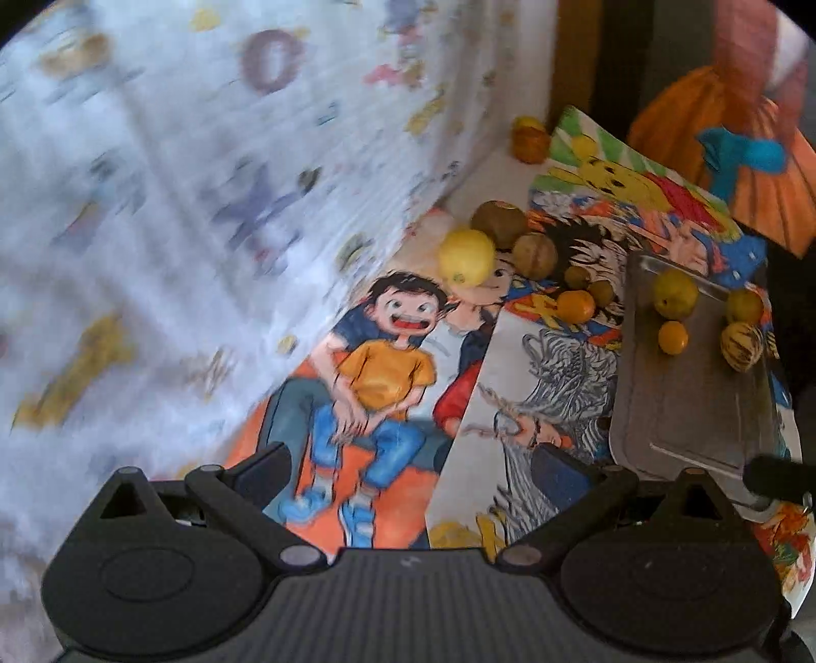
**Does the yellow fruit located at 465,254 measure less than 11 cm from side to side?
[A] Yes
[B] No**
A

